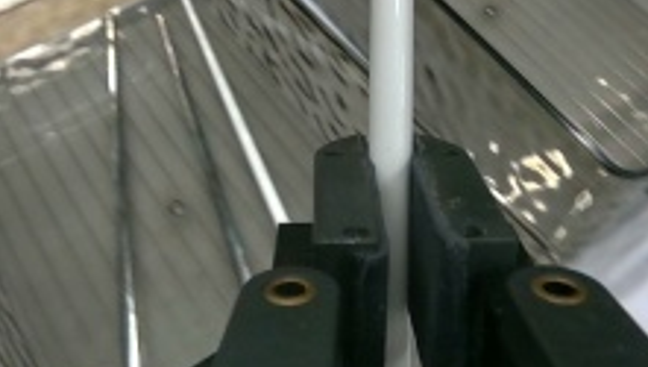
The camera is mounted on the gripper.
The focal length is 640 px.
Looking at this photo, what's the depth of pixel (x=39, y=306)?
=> 26.1 centimeters
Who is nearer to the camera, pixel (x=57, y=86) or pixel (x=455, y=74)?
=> pixel (x=455, y=74)
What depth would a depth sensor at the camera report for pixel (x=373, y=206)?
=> 8.6 centimeters
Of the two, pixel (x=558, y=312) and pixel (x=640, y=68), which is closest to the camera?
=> pixel (x=558, y=312)
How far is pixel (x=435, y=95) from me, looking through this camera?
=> 28.0 centimeters
